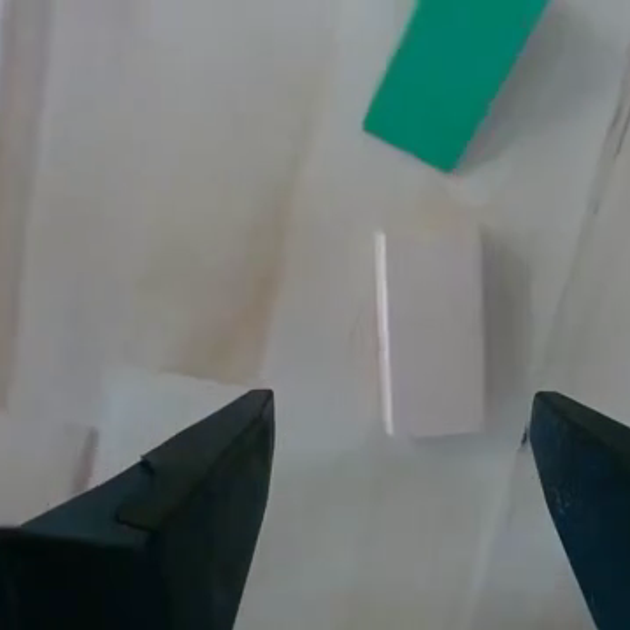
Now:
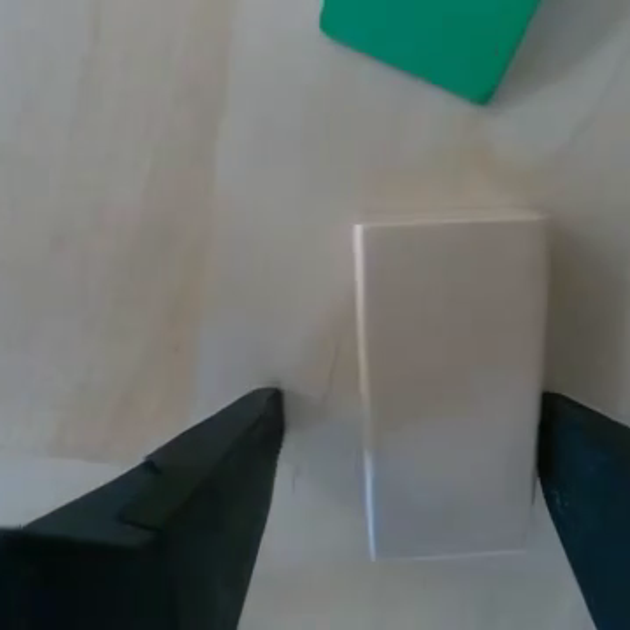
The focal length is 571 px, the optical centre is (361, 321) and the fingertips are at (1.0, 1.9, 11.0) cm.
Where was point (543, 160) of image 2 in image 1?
[480, 205]
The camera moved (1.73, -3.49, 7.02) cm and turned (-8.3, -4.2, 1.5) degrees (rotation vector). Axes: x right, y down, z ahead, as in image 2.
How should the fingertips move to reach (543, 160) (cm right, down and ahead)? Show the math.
Match in image 1: (480, 205)
Lens distortion: small
Without the rotation = (480, 205) rotated by (8.3, 4.2, -1.5) degrees = (526, 109)
Disparity in y = 109 − 160 = -51 px
Pixels from centre = 109 − 321 = -212 px
Depth = (focal length × move down − pixels from centre × move ahead) / disparity = (571 × (-3.49) − (-212) × 7.02) / (-51) = (-1992.79 − (-1488.24)) / (-51) = -504.55 / (-51) = 9.9 cm
Right of the camera = (x − centre x) × depth / focal length = (543 − 361) × 9.9 / 571 = 3.2 cm
Down from the camera = (y − centre y) × depth / focal length = (160 − 321) × 9.9 / 571 = -2.8 cm
From the fingertips = (right, down, depth) − fingertips = (3.2, -2.8, 9.9) − (1.0, 1.9, 11.0) = (2.2, -4.7, -1.1) cm
Between the fingers? no
